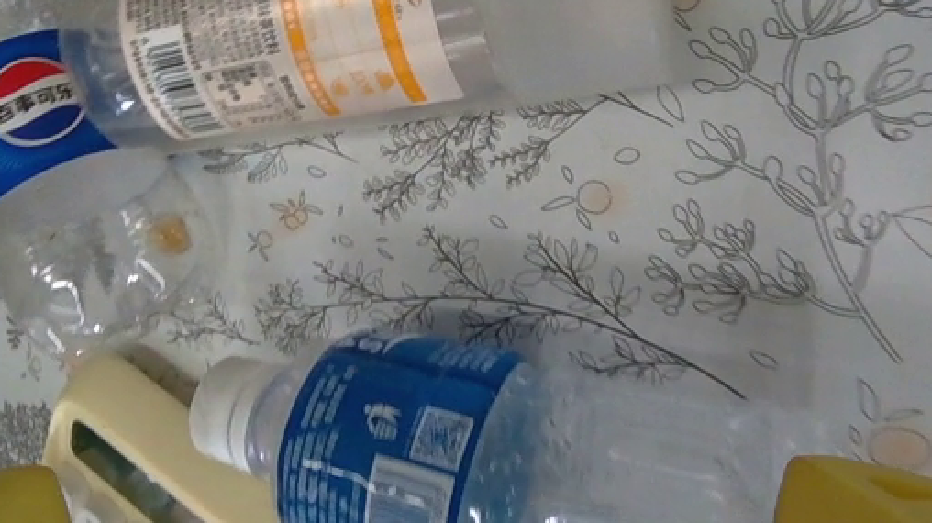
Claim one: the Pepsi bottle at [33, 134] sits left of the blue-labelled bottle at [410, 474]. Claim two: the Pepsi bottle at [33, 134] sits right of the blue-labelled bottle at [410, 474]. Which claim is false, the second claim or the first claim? The second claim
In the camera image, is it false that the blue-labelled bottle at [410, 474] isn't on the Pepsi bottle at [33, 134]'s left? No
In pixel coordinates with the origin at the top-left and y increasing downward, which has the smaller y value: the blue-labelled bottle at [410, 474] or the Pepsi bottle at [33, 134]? The Pepsi bottle
